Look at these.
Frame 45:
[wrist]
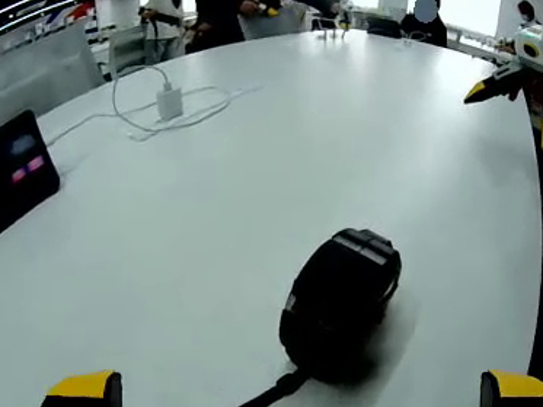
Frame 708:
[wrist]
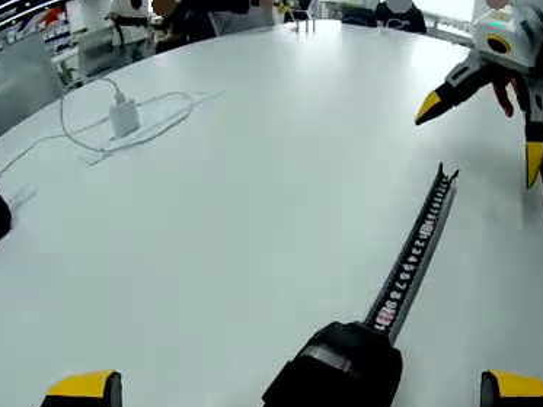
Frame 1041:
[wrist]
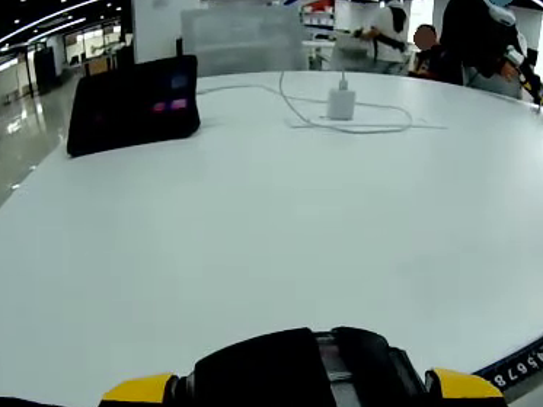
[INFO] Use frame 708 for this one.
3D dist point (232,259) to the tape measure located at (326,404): 7 inches
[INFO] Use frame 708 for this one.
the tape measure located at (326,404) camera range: 3 inches
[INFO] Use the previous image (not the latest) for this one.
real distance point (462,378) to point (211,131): 17 inches
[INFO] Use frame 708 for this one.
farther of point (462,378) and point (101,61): point (101,61)
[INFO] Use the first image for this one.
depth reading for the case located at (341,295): 6 inches
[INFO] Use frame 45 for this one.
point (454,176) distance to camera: 15 inches
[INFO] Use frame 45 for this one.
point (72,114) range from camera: 28 inches
